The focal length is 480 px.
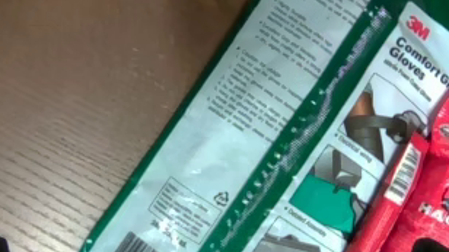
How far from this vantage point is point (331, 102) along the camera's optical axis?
0.857ft

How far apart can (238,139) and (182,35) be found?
0.07 meters

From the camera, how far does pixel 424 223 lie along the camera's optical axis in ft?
0.86

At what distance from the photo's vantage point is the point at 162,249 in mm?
261

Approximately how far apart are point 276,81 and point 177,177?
0.07 metres

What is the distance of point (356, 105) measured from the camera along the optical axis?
0.26m

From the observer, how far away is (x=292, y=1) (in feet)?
0.85

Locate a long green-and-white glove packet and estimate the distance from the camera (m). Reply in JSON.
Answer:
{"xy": [303, 111], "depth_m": 0.261}

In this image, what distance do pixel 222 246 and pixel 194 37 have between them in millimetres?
118

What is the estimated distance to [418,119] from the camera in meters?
0.27

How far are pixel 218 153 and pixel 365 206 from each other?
3.39 inches

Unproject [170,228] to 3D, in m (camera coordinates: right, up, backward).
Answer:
(-0.030, -0.055, -0.261)

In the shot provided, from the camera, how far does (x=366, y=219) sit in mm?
266

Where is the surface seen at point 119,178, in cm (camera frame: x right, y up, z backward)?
(-6.1, -3.0, -27.2)

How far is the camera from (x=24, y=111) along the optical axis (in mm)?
263

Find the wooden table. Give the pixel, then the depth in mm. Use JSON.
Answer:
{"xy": [57, 53], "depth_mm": 261}
